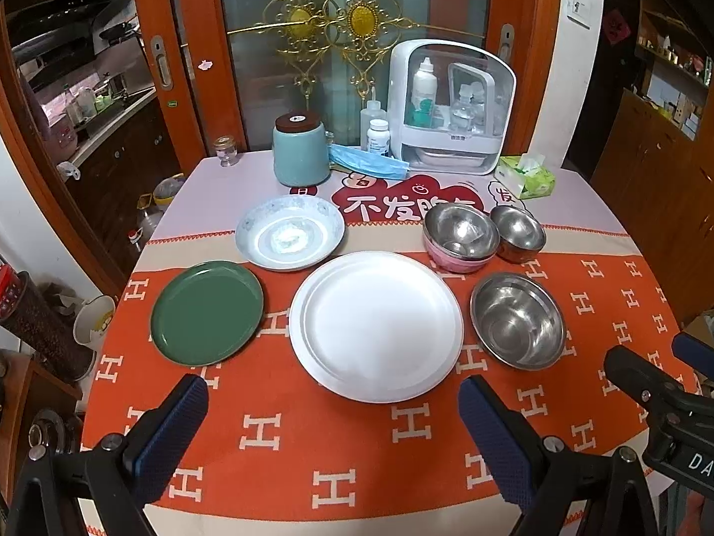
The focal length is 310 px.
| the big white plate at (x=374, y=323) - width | 22 centimetres. |
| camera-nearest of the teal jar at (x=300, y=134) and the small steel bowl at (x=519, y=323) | The small steel bowl. |
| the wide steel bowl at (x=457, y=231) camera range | 45 centimetres. |
